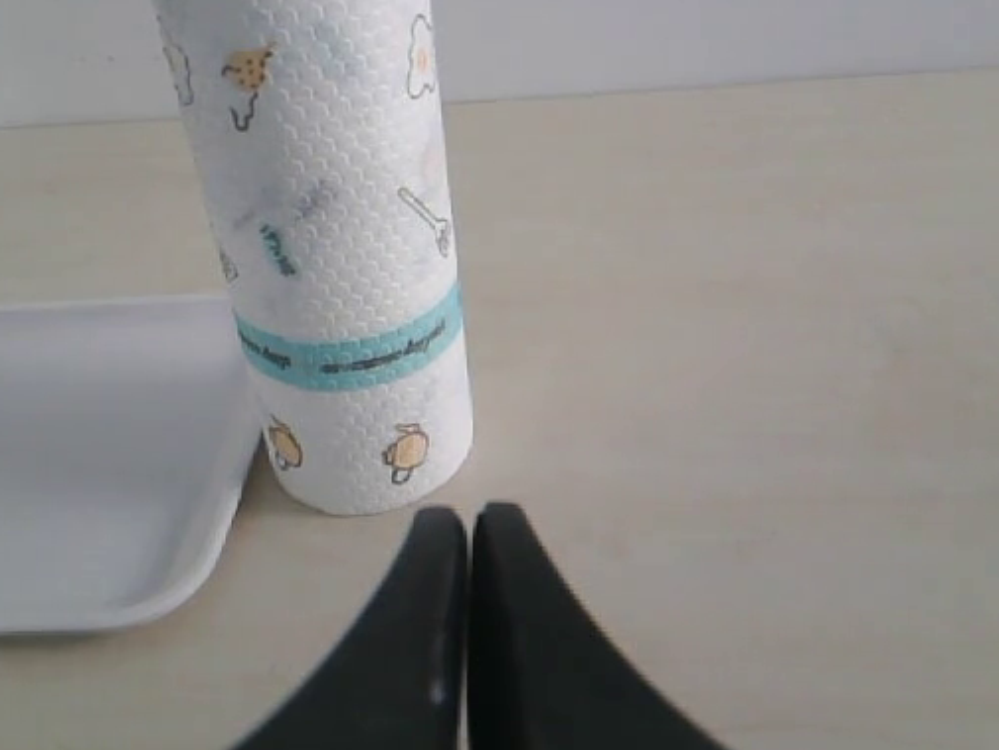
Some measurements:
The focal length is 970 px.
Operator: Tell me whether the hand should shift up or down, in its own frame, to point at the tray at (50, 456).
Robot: Move down.
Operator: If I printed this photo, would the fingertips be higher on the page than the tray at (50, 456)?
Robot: No.
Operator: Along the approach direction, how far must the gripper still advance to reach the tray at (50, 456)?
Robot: Close to 26.1cm.
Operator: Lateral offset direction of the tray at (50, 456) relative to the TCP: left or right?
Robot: Confirmed: left.
